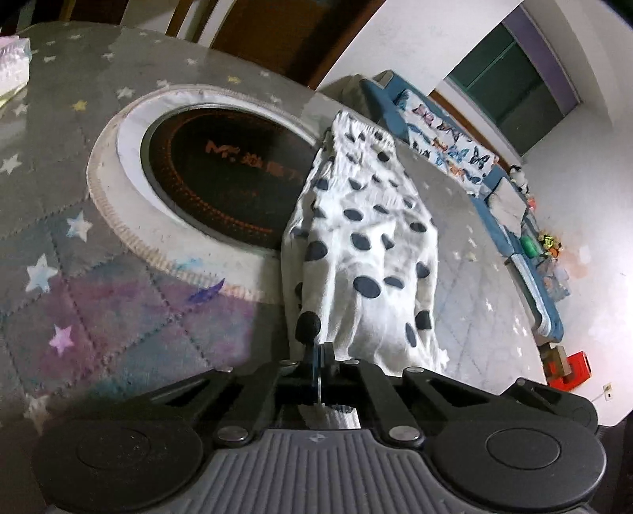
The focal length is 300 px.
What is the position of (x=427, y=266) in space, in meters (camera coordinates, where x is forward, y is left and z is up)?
(0.293, -0.113, 0.013)

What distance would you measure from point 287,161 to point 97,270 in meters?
0.24

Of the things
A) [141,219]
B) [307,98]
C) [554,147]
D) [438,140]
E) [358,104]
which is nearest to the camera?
[141,219]

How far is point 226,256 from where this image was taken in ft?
0.67

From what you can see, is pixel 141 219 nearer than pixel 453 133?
Yes

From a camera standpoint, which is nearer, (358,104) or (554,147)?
(358,104)

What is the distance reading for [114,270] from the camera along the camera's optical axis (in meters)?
0.15

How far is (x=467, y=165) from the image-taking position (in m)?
2.18

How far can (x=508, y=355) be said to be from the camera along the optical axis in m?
0.38

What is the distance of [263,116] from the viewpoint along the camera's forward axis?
35.0 centimetres

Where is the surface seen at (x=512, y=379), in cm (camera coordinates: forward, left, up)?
(34.9, -28.7, -15.1)

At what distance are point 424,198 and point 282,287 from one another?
0.38 m

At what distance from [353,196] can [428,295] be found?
139 millimetres

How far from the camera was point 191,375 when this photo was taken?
146 mm

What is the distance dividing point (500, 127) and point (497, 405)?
3948mm

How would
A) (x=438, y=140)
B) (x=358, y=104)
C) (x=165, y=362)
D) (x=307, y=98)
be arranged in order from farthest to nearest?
1. (x=438, y=140)
2. (x=358, y=104)
3. (x=307, y=98)
4. (x=165, y=362)

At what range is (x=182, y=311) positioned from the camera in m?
0.16

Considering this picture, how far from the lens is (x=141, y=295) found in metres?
0.15

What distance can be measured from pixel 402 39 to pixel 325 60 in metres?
0.61

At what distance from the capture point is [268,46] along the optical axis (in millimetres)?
1747

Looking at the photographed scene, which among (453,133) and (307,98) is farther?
(453,133)

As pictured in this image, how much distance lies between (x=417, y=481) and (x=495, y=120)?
391.8 cm

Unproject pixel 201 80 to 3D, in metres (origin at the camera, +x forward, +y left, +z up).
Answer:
(0.322, 0.167, 0.281)
